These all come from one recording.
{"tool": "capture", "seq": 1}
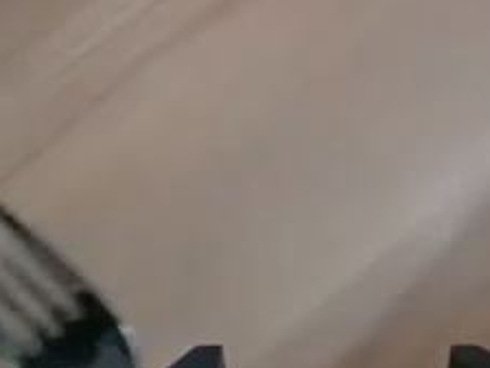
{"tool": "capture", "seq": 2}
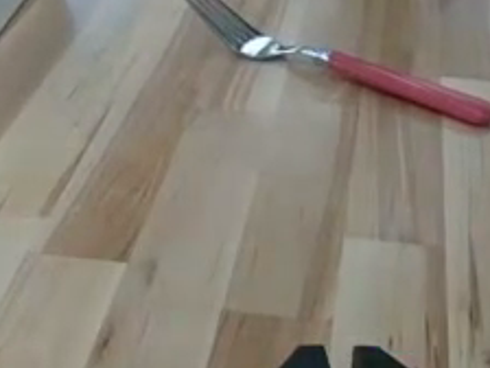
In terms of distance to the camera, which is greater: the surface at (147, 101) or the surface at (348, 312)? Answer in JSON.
{"answer": "surface at (147, 101)"}

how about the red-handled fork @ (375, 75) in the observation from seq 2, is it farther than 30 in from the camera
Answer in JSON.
{"answer": false}

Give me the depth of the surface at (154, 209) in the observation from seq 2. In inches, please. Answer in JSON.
{"answer_in": 12.7}

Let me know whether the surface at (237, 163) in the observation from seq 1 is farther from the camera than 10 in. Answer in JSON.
{"answer": false}

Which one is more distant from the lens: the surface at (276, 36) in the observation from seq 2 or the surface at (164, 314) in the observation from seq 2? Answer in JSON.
{"answer": "surface at (276, 36) in the observation from seq 2"}

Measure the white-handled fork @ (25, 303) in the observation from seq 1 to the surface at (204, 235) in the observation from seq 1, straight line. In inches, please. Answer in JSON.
{"answer_in": 1.6}

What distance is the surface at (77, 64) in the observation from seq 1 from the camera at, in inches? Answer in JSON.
{"answer_in": 6.4}

